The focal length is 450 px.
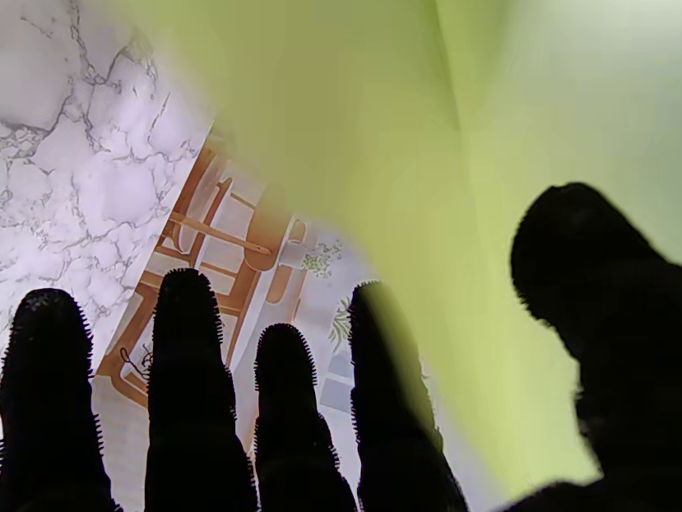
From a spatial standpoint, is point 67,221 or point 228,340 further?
point 228,340

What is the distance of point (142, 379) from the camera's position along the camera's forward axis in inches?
21.65

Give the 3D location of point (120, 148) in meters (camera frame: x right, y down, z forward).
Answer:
(-0.175, -0.085, 0.341)

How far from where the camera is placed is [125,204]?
38.2cm

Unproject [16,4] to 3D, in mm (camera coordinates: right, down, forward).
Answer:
(-153, -119, 196)

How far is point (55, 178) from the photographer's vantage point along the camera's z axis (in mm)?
271

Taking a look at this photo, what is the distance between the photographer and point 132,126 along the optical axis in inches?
13.71

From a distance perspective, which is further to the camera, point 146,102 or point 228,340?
point 228,340

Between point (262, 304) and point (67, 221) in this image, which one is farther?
point (262, 304)

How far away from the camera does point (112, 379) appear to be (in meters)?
0.54

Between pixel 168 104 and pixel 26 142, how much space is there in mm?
186

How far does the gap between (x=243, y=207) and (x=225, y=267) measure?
10.2 centimetres

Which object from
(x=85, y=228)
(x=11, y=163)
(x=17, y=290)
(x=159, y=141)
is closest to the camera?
(x=11, y=163)

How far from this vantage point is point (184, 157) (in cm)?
48.9

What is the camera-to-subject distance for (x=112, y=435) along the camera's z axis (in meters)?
0.51

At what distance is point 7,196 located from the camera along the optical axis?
233 millimetres

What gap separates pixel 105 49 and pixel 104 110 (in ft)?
0.14

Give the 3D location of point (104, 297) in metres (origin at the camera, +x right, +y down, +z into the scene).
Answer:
(-0.222, 0.039, 0.403)

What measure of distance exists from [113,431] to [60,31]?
0.45m

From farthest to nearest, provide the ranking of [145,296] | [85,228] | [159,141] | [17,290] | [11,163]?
1. [145,296]
2. [159,141]
3. [85,228]
4. [17,290]
5. [11,163]

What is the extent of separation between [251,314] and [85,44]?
0.43 metres

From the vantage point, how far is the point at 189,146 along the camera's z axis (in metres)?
0.49

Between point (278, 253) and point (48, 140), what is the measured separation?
1.427ft
